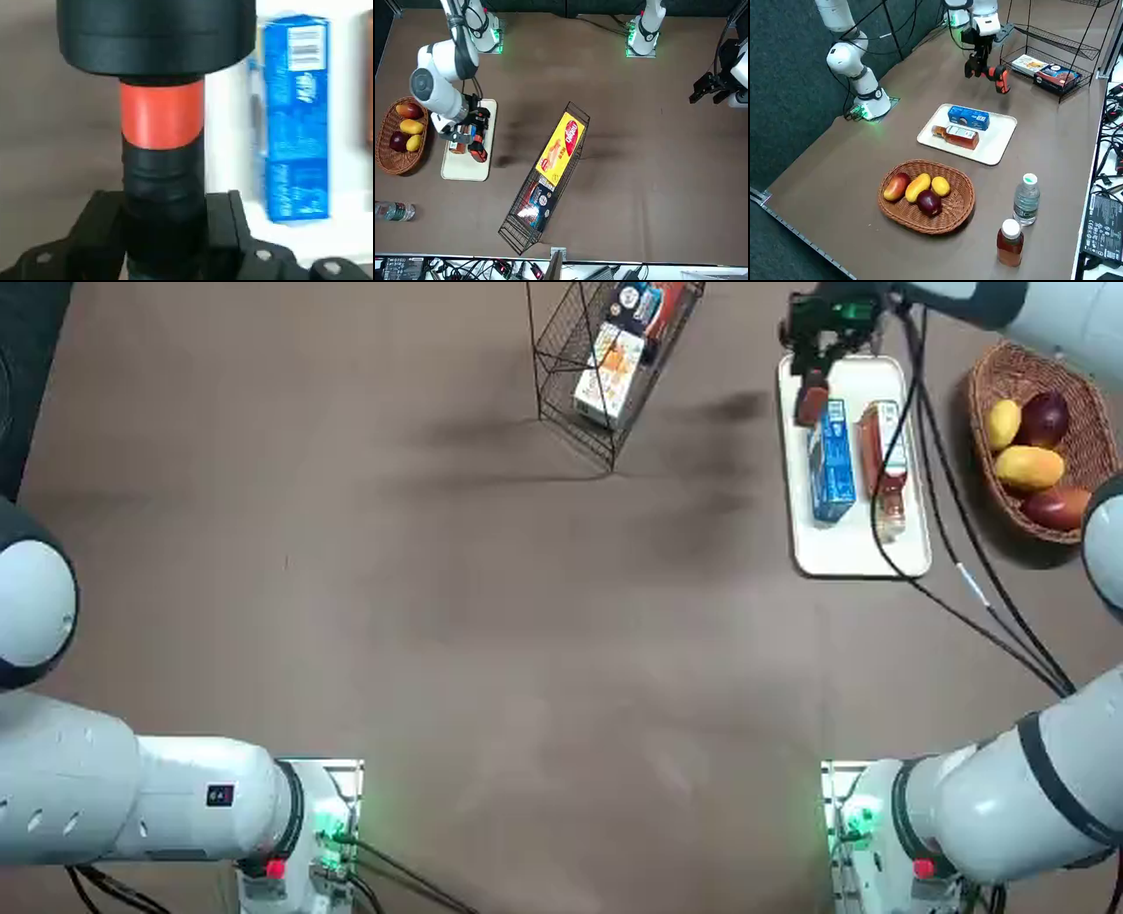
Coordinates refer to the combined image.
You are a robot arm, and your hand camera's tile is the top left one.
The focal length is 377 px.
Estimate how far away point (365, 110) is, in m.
0.359
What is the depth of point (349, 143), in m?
0.369
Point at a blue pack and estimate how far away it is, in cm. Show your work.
Pixel: (296, 136)
Opposite edges: (294, 220), (295, 16)
Size in pixels = √((295 - 294)² + (220 - 16)²) = 204 px
Real size ≈ 17.5 cm
Depth = focal length × real size / size in pixels = 377 × 17.5 / 204 = 32.3 cm
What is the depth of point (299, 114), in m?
0.303
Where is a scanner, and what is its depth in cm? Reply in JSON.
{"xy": [159, 19], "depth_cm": 8.5}
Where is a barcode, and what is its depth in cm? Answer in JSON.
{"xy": [306, 49], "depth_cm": 28.8}
